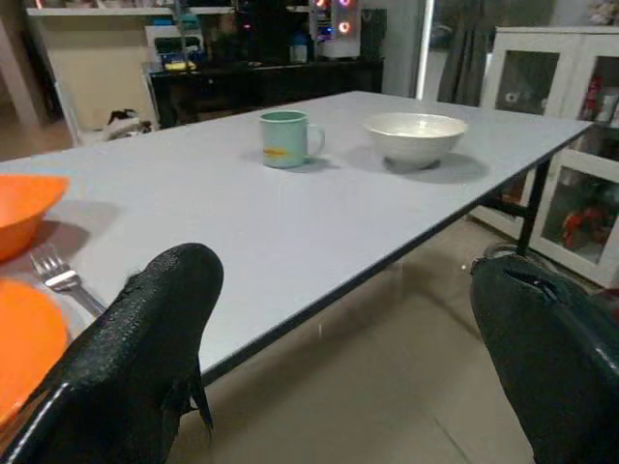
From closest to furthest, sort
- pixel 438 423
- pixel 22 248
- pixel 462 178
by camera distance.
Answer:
pixel 22 248 → pixel 462 178 → pixel 438 423

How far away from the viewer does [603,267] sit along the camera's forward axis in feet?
4.25

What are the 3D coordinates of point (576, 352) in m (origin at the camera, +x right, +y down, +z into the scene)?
(0.043, 0.019, 0.064)

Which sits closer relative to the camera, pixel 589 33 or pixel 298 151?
pixel 298 151

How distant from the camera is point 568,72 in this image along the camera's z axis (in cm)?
126.9

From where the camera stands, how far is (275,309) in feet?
1.07

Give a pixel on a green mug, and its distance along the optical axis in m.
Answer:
(287,138), 0.608 m

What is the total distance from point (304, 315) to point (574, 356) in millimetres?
274

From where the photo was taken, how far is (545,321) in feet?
0.23

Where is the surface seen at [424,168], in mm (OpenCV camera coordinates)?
(177, -102, 619)

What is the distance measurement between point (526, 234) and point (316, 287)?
78.9 cm

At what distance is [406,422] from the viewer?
939mm

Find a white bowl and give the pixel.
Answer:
(415,138)

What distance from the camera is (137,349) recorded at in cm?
6.1

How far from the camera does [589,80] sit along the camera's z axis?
122.4cm

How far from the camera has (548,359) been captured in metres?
0.07

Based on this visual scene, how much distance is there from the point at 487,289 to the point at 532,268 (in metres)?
0.01

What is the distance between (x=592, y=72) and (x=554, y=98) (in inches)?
5.00
